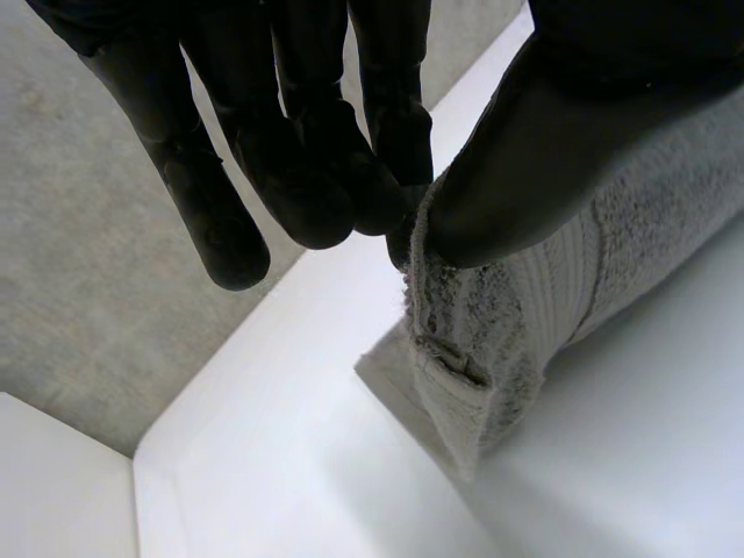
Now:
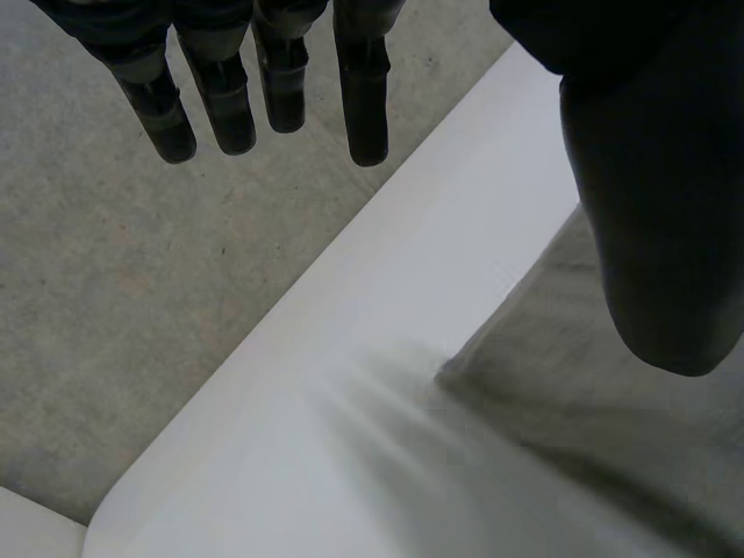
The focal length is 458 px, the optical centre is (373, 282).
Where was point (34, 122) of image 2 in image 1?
[88, 139]
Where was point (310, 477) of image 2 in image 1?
[316, 397]
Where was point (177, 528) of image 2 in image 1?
[216, 444]
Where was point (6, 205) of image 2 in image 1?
[67, 205]
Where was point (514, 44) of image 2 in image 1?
[473, 66]
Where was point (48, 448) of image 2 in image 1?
[99, 397]
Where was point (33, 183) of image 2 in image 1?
[87, 187]
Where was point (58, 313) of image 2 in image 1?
[106, 290]
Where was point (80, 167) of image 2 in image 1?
[123, 174]
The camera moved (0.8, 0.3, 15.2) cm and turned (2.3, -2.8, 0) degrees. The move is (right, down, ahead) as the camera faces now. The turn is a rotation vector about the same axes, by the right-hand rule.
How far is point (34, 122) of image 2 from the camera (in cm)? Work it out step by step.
In image 1: (88, 139)
Lens distortion: small
With the camera's turn undone = (88, 139) rotated by (-2.3, 2.8, 0) degrees = (121, 163)
Disparity in x = 121 - 34 = 87 px
Pixels from centre = 121 - 373 = -252 px
Depth = (focal length · move right - pixels from centre · move ahead) / disparity = (458 · 0.8 - (-252) · 15.2) / 87 = (366.4 - (-3830.4)) / 87 = 4196.8 / 87 = 48.2 cm
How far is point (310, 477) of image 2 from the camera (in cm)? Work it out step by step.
In image 1: (316, 397)
Lens distortion: small
With the camera's turn undone = (316, 397) rotated by (-2.3, 2.8, 0) degrees = (338, 416)
Disparity in y = 416 - 477 = -61 px
Pixels from centre = 416 - 282 = 134 px
Depth = (focal length · move down - pixels from centre · move ahead) / disparity = (458 · 0.3 - 134 · 15.2) / (-61) = (137.4 - 2036.8) / (-61) = -1899.4 / (-61) = 31.1 cm
